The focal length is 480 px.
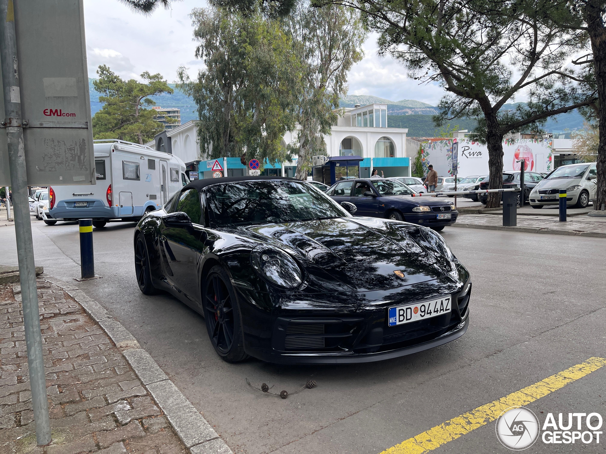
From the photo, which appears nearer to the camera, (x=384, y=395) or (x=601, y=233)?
(x=384, y=395)

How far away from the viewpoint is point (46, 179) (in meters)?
2.39

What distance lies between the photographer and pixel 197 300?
13.3 feet

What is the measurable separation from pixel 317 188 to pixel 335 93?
31.2 m

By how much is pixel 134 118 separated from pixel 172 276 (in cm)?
5912

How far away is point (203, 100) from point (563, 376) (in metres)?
30.4

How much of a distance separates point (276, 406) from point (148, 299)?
10.8 feet

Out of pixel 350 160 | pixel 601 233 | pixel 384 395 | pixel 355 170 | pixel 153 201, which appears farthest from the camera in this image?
pixel 355 170

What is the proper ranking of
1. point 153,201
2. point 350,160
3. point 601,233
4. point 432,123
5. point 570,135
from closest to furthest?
point 601,233 → point 153,201 → point 432,123 → point 350,160 → point 570,135

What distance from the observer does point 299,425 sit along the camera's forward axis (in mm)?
2619

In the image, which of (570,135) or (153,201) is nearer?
(153,201)

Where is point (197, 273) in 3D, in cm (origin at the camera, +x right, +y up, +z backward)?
(-88, -39, -397)

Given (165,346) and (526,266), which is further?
(526,266)

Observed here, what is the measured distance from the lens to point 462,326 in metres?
3.41

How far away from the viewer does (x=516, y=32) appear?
1617cm

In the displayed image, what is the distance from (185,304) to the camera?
4703 mm

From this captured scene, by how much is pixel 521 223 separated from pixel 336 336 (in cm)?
1156

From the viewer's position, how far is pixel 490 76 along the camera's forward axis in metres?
15.1

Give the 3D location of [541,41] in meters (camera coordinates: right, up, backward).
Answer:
(8.47, 6.57, -16.89)

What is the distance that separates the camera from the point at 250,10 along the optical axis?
10.0m

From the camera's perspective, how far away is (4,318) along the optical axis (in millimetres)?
4789

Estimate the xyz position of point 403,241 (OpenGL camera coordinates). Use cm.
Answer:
(79, -11, -374)

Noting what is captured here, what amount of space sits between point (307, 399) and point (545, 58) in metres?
18.3
